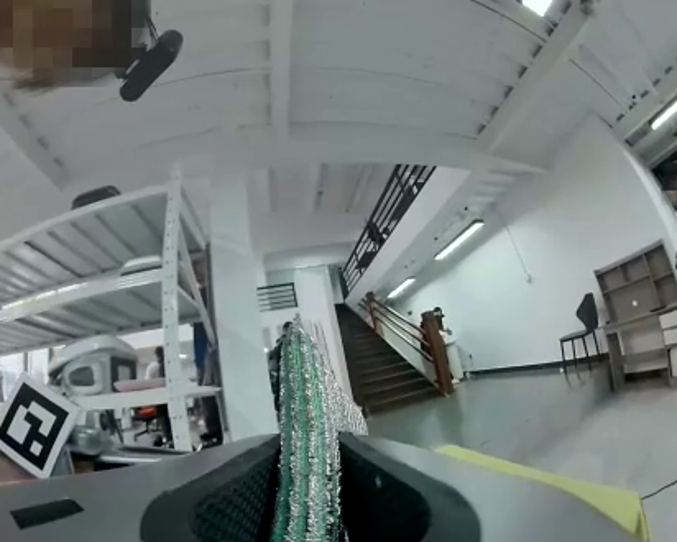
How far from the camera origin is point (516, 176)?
315.2 centimetres

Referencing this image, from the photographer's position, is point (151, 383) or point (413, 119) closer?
point (151, 383)

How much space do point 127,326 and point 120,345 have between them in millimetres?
502

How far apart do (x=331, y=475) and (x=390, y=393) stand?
3.785 m

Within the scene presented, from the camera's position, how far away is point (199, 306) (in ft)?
3.618

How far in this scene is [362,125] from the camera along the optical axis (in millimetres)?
2110

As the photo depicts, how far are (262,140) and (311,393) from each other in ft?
7.076

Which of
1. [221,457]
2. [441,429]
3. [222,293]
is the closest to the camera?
[221,457]

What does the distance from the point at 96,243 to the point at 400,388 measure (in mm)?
3884

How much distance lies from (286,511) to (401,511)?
0.121 feet

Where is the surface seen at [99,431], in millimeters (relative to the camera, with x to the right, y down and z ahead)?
(-212, 134, 131)

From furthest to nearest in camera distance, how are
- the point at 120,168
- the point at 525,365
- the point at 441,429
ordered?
the point at 525,365
the point at 441,429
the point at 120,168

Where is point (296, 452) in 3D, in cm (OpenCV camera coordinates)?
(-1.4, 6.4, 7.3)

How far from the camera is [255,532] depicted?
0.179 feet

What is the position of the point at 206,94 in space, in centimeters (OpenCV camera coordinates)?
(-89.2, -130.1, 148.6)

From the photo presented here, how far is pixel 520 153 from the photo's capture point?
2.613 m

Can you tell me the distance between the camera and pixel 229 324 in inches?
46.93

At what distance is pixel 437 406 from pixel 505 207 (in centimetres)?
305.5

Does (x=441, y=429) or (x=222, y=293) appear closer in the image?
(x=222, y=293)

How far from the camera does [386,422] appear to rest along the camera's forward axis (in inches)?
100.23

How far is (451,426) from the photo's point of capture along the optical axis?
2046mm

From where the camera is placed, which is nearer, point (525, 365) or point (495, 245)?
point (525, 365)

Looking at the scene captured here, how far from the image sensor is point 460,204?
334.8 centimetres
